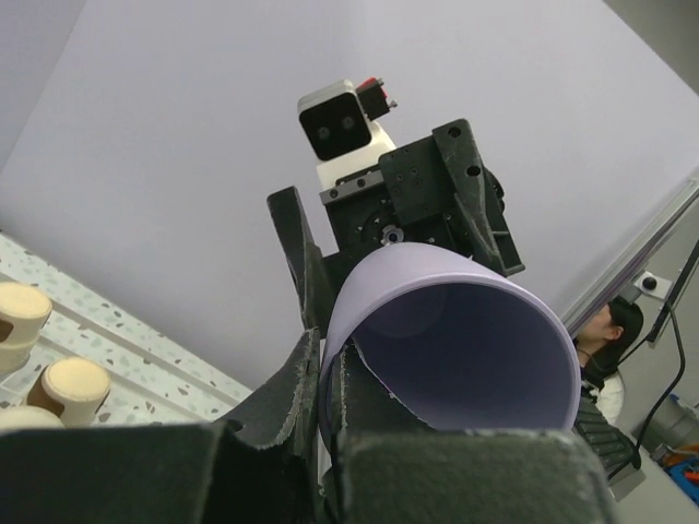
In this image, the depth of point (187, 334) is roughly 0.861m.
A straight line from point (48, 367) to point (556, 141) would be 0.805m long.
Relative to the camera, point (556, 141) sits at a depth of 0.743m.
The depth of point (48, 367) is 0.435m.
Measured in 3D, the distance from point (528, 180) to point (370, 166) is 0.563m.
